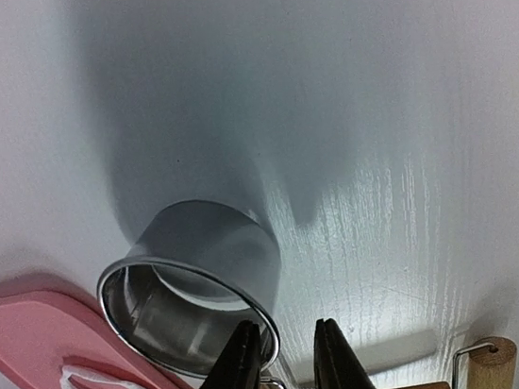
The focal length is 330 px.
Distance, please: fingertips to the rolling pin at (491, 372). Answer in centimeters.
The gap is 13.2 cm.

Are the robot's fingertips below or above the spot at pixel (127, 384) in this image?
The robot's fingertips appear above the spot at pixel (127, 384) in the image.

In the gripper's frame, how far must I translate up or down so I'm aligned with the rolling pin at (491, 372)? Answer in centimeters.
You'd move 7.3 cm down.

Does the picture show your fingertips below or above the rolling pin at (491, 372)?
In the picture, the fingertips are above the rolling pin at (491, 372).

